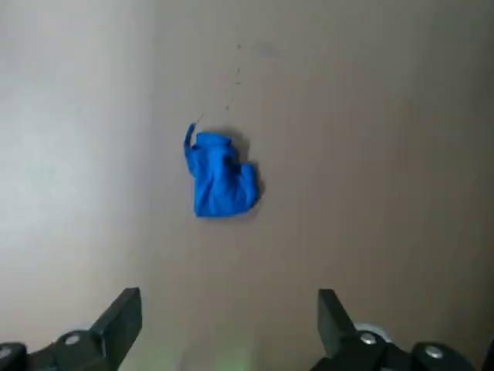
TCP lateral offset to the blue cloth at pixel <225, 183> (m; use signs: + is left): 0.029
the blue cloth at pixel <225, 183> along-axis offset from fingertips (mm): 342
